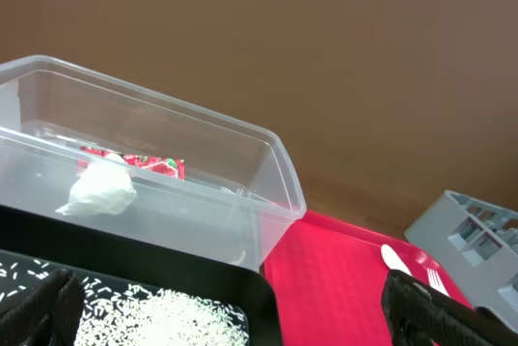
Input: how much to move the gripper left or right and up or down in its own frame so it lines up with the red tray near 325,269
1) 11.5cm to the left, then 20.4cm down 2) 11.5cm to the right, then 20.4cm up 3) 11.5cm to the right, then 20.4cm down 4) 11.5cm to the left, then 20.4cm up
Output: 3
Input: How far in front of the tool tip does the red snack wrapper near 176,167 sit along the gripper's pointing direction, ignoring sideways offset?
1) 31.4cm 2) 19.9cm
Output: 1
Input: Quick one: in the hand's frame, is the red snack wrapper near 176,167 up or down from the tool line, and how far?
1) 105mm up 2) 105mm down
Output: 2
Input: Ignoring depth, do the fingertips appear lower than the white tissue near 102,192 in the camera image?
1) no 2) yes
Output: 2
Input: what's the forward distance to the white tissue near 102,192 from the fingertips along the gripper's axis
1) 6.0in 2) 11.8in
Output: 1
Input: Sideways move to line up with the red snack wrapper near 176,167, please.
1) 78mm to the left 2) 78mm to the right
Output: 1
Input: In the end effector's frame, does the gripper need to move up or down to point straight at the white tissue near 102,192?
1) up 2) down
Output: 2
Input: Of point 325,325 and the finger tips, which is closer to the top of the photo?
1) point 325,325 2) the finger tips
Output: 2
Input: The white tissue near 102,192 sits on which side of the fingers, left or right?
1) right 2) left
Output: 2
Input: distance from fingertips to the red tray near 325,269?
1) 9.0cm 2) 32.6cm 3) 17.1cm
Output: 2
